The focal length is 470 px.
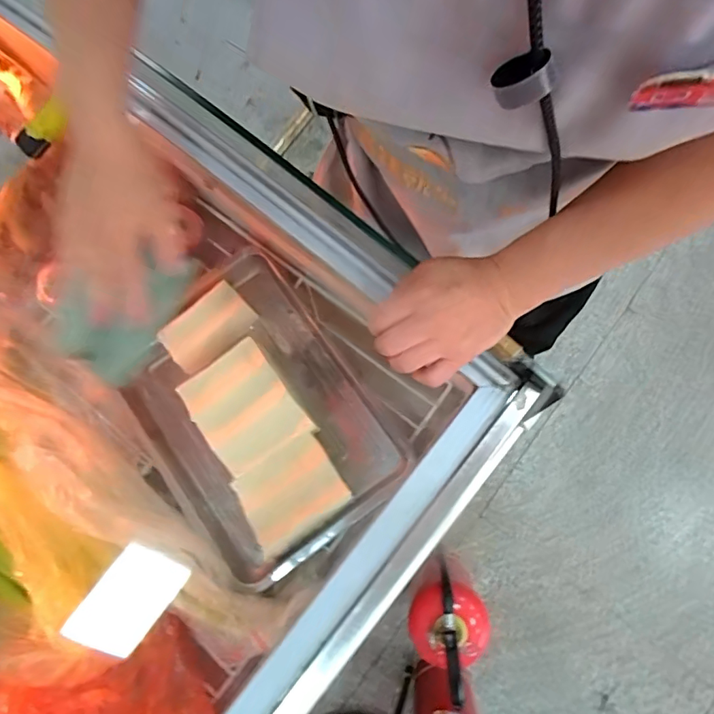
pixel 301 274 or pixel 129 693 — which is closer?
pixel 129 693

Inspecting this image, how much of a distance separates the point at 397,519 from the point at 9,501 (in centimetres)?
44.7

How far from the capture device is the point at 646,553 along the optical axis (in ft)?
3.27

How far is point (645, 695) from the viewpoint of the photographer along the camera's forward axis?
3.030 feet

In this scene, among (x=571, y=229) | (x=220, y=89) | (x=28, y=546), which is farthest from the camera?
(x=220, y=89)

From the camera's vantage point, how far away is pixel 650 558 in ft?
3.26

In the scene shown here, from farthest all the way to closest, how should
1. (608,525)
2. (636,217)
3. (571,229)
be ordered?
(608,525), (571,229), (636,217)

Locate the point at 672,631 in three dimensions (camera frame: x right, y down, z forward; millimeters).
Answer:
(685, 596, 948)

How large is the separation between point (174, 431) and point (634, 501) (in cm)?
99.5

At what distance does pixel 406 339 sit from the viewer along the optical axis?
1.131 feet

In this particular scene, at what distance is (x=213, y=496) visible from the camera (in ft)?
2.10

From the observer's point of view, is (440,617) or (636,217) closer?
(636,217)

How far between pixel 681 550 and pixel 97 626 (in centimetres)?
121.6

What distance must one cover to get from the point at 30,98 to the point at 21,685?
68.5 centimetres

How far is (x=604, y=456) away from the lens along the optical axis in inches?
42.03

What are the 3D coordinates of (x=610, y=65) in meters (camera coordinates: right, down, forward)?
(0.108, -0.122, 0.203)

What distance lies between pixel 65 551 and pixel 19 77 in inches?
22.45

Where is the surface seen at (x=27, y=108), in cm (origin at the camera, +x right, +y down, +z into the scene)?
(-39.6, -29.7, 61.0)

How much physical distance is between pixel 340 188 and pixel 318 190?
0.499 ft

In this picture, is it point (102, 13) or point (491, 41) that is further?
point (102, 13)

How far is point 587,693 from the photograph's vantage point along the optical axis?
36.88 inches

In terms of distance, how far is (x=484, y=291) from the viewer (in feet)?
1.14

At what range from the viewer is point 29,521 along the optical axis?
20.85 inches
